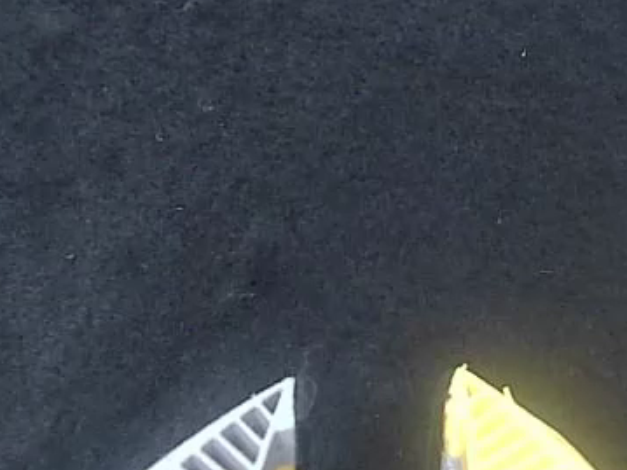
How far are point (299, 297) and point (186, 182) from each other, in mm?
approx. 36 mm
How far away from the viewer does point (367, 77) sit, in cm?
approx. 19.7 cm
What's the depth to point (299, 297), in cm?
approx. 17.1 cm
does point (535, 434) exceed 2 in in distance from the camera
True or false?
true
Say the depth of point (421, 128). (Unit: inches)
approx. 7.6 in
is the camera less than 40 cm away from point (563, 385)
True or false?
true
